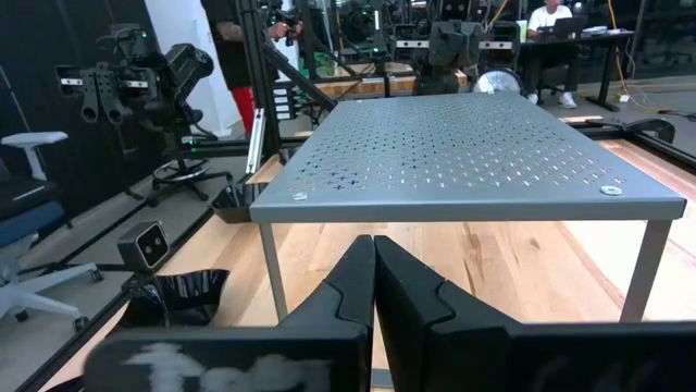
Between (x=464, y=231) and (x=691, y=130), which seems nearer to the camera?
(x=464, y=231)

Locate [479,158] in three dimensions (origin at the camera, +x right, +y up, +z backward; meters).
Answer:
(0.094, 0.026, -0.250)

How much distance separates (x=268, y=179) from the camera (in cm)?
67.8

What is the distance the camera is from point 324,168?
261 millimetres

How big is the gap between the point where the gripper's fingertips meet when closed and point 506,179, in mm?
138

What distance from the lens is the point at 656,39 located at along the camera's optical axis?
4383 millimetres

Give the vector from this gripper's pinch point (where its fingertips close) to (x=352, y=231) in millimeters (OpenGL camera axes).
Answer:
(-2, -30, -369)

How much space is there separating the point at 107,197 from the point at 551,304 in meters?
3.33

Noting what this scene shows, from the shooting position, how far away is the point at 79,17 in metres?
2.50

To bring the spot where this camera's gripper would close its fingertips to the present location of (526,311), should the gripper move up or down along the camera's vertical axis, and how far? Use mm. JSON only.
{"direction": "down", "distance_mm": 87}

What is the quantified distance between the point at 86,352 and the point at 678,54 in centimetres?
632.4

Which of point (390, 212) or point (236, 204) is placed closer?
point (390, 212)

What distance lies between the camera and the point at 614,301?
31.9 centimetres

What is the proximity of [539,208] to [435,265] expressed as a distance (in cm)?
21.9

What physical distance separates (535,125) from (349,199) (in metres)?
0.20

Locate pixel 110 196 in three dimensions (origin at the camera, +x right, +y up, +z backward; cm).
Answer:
(-194.4, -1.0, -289.1)

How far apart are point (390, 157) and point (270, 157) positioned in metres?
0.57

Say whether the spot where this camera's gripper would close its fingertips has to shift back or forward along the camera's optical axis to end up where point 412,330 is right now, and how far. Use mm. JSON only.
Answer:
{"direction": "back", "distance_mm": 39}

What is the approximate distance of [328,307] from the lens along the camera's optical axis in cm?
6.4

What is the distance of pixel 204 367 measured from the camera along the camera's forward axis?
3.4 centimetres

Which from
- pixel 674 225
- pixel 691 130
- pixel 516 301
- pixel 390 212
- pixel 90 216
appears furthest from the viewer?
pixel 691 130

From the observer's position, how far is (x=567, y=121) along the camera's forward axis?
2.630 feet

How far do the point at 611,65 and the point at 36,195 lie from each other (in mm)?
5620

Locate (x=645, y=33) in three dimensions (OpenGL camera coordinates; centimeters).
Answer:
(373.5, 202.0, -437.6)

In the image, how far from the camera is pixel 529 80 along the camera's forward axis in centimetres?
443.2

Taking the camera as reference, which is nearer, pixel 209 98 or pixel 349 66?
pixel 349 66

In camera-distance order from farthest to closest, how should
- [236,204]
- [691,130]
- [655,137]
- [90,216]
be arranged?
[691,130] > [90,216] > [655,137] > [236,204]
